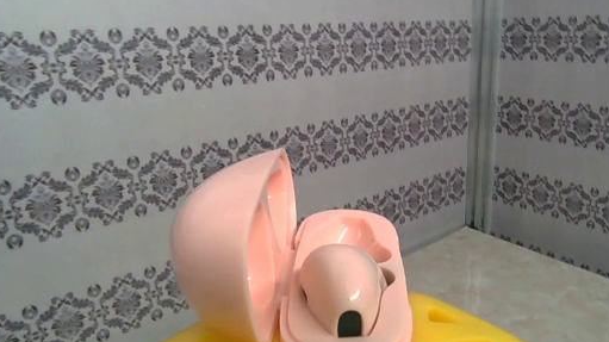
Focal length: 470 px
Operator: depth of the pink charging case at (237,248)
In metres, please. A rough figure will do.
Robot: 0.06 m
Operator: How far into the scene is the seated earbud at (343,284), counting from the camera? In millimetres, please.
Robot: 67 mm
